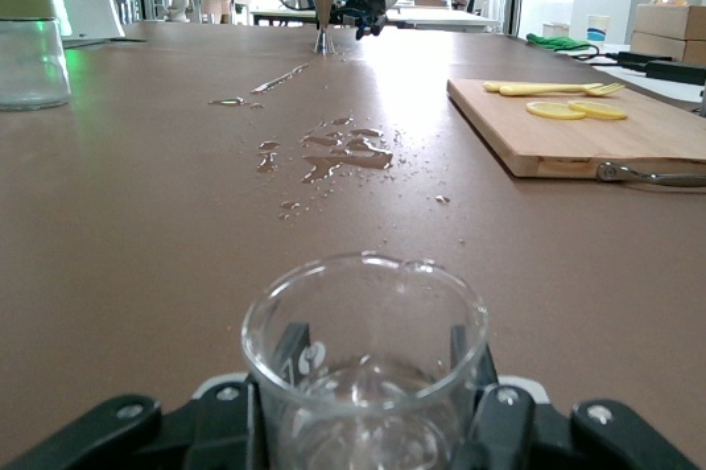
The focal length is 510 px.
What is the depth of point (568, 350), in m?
0.187
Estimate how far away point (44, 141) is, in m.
0.398
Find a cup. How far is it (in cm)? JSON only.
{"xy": [363, 343], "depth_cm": 15.0}
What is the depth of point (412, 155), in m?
0.406
